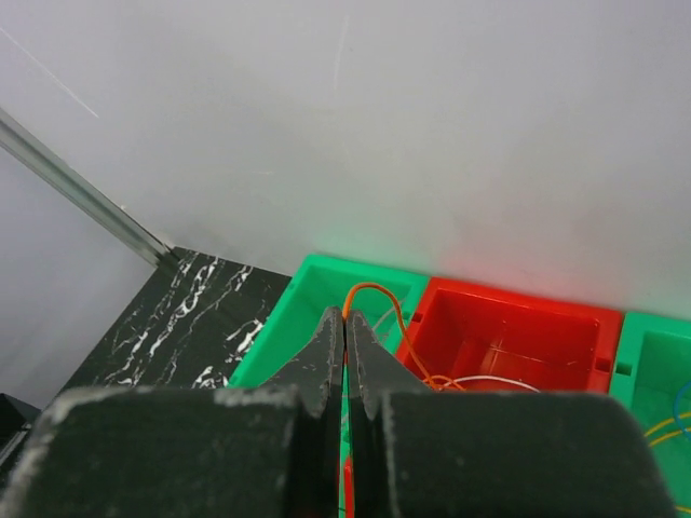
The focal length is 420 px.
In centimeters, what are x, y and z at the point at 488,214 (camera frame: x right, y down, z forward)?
(7.5, -2.7, 22.8)

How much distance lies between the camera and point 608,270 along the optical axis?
220mm

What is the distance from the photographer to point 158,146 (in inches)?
14.03

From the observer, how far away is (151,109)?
1.007 ft

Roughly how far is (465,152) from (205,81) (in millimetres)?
158

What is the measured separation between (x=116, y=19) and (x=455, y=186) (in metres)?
0.214

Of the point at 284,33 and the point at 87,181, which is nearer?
the point at 284,33

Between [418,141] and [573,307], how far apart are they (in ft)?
0.457

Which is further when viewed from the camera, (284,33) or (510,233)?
(510,233)

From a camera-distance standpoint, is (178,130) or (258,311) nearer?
(178,130)

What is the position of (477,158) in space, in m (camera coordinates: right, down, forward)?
(0.060, -0.050, 0.199)

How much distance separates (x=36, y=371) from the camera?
0.573 meters

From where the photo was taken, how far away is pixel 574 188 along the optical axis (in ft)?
0.611

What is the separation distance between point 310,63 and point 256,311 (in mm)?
327

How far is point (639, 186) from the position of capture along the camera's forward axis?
170 mm

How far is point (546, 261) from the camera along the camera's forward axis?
0.781 ft

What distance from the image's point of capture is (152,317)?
1.805ft

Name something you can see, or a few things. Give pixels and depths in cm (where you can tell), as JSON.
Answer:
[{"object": "red bin", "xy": [540, 329], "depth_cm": 27.6}, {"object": "orange cable", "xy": [380, 288]}]
